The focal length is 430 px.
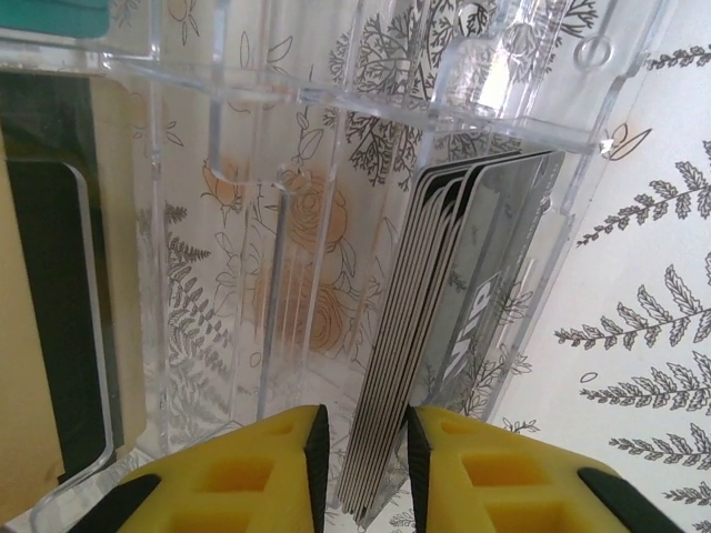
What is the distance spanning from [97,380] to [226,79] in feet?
0.344

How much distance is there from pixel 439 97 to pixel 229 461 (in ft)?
0.331

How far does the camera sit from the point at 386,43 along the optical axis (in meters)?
0.119

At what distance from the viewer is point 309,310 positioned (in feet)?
0.538

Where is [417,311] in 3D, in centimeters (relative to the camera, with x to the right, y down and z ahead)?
(1.0, 0.8, 7.7)

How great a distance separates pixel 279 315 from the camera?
172 millimetres

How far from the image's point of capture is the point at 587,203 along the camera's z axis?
0.111m

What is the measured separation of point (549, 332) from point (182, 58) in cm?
15.2

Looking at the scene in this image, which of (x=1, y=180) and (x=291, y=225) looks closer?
(x=1, y=180)

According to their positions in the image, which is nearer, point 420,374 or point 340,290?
point 420,374

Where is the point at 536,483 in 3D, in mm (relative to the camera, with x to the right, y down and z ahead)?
(26, 32, 64)

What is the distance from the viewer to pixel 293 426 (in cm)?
8.0

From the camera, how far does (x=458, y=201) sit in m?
0.069

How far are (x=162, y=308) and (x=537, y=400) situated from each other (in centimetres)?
16.6

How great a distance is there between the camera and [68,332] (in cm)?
7.9

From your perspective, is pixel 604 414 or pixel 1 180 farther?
pixel 604 414

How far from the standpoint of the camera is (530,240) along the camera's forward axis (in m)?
0.120
